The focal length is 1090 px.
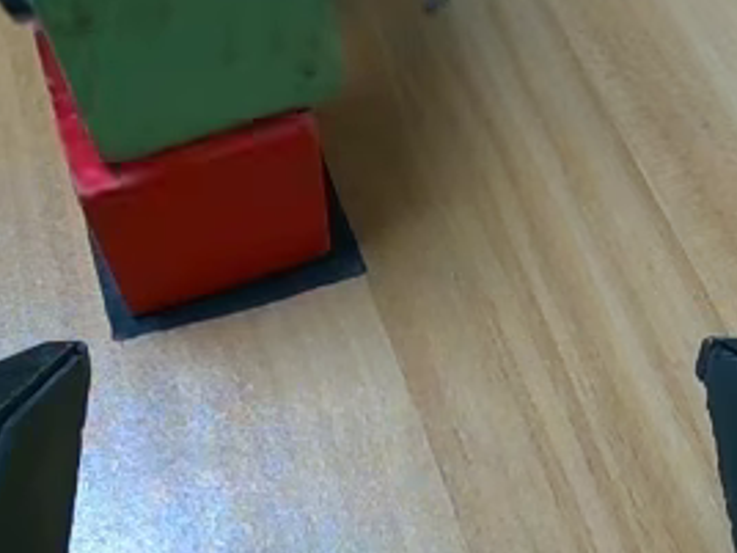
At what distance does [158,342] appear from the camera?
19.7 cm

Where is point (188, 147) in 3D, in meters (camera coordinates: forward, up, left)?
(0.172, 0.020, 0.029)

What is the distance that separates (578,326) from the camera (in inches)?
7.82

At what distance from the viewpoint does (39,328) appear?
0.652ft

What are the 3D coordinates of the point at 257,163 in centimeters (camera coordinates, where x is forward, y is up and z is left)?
(17.7, 1.8, 1.8)

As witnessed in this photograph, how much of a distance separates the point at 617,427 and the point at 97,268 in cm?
10.0

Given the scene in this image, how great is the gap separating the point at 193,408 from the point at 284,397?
1.6 cm

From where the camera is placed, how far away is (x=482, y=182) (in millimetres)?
215

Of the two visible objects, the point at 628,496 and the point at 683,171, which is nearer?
the point at 628,496

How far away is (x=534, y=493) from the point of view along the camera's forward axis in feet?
0.597

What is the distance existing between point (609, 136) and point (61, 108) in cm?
10.8

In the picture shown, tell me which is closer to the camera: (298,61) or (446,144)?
(298,61)

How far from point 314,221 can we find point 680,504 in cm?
7.9

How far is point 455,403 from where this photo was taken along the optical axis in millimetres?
191

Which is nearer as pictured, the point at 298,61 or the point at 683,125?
the point at 298,61

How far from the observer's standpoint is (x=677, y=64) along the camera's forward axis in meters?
0.231

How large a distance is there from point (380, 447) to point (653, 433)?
4.7 cm

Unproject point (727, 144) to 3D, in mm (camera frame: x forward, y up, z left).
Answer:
(220, 26, -70)

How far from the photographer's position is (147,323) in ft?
0.654

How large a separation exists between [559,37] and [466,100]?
26mm

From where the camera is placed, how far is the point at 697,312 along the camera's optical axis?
0.656ft
